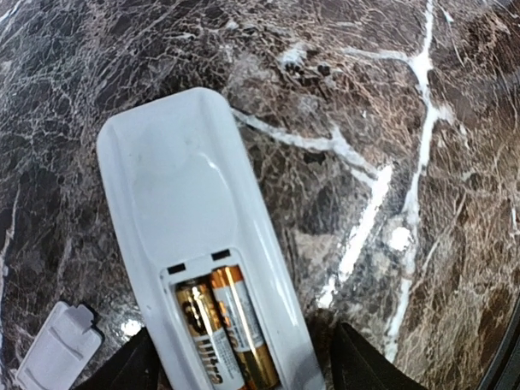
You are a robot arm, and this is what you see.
Operator: Fingertips to the battery seen at (235, 308): how far (centimeters)?
Robot: 2.2 centimetres.
